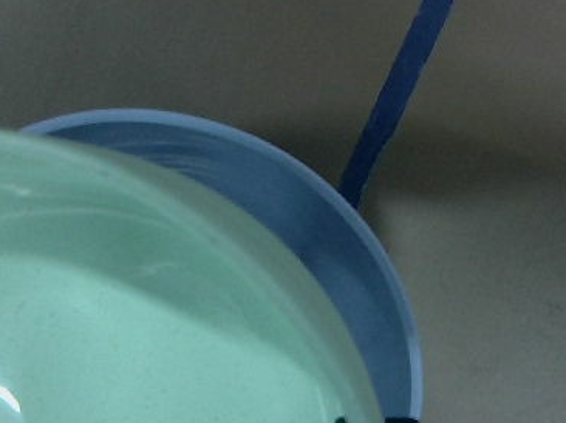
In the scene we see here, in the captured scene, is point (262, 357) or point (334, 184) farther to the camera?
point (334, 184)

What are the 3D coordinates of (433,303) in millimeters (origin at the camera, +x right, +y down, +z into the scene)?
(55, 34, 260)

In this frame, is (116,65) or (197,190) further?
(116,65)

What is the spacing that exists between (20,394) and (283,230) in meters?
0.091

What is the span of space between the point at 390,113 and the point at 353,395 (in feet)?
0.399

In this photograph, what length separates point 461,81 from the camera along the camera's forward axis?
241 millimetres

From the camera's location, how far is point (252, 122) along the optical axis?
25.0 cm

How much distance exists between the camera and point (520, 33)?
236 millimetres

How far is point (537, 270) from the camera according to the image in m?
0.254

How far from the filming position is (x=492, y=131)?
0.244 m

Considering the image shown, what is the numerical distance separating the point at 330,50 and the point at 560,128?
0.084 metres

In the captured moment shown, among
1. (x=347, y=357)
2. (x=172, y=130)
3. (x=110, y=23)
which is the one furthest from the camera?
(x=110, y=23)

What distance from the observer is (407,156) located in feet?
0.814

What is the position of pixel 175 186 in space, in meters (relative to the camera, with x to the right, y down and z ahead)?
(-0.025, -0.006, 0.167)

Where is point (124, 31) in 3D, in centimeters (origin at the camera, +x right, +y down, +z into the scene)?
(-5.4, -6.1, 24.6)

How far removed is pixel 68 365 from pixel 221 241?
56 millimetres

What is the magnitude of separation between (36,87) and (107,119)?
0.184ft

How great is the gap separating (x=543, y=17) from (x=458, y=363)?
12.7cm

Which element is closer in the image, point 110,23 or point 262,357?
point 262,357

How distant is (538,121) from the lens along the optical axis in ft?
0.792

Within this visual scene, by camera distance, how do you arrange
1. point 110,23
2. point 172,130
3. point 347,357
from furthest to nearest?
1. point 110,23
2. point 172,130
3. point 347,357

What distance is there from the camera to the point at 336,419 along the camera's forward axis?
16.0cm

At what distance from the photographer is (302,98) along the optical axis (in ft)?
0.809
